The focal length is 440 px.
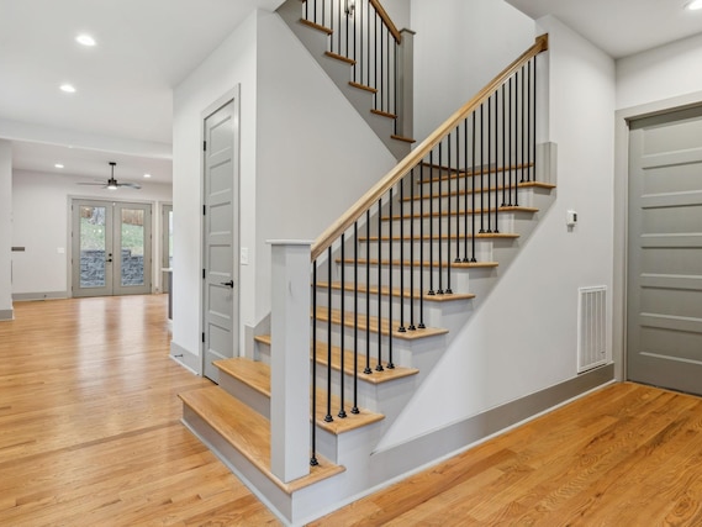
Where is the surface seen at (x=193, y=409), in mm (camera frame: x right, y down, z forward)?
(-1001, 921, 2773)

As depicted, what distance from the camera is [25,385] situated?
366cm

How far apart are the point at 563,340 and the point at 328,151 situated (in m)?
2.31

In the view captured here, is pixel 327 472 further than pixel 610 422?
No

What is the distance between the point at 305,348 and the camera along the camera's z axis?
1899 millimetres

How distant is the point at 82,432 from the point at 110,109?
4.08 meters

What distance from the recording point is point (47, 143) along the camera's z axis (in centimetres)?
616

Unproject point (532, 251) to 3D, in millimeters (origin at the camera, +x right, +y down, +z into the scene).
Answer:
(1247, -85, 3076)

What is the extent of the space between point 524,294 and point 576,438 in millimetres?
936

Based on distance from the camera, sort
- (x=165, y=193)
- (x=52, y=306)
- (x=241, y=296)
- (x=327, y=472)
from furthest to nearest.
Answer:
(x=165, y=193), (x=52, y=306), (x=241, y=296), (x=327, y=472)

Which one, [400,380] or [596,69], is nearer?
[400,380]

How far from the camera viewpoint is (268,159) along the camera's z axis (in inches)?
124

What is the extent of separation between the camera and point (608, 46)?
11.9ft

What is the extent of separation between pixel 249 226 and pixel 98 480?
69.9 inches

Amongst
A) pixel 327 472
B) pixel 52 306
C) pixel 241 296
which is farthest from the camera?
pixel 52 306

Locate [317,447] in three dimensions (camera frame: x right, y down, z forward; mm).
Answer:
(-160, 878, 2108)

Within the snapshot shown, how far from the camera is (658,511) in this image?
203 centimetres

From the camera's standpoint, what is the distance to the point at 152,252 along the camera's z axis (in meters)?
11.1

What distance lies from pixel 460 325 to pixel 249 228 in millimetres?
1628

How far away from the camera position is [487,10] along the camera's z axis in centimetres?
459

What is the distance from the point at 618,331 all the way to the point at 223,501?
3.51 metres

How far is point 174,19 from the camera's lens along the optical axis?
10.7 feet

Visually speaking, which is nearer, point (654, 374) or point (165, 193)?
point (654, 374)
